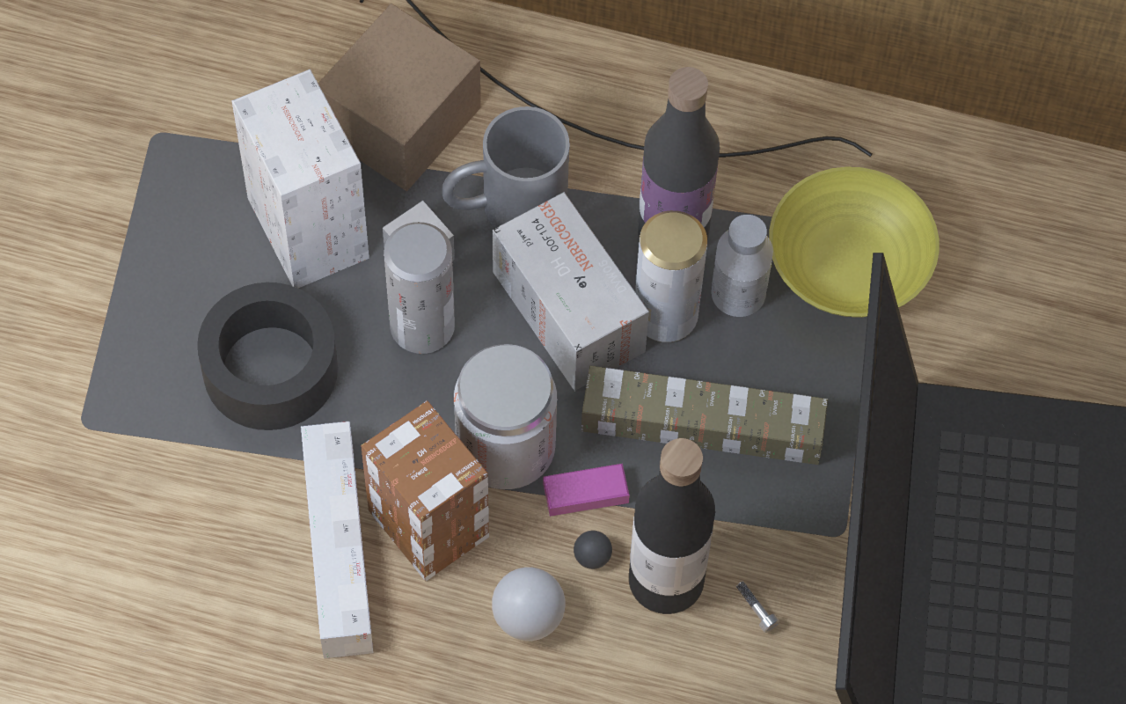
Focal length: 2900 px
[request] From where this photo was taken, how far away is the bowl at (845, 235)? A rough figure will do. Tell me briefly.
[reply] Roughly 8 ft.
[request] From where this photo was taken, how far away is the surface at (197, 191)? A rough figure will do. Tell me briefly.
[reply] Roughly 8 ft.
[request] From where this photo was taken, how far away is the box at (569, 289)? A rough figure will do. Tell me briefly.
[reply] Roughly 8 ft.
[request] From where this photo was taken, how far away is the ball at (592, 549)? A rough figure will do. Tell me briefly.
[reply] Roughly 7 ft.
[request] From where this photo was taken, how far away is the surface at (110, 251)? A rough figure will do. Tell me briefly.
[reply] Roughly 8 ft.
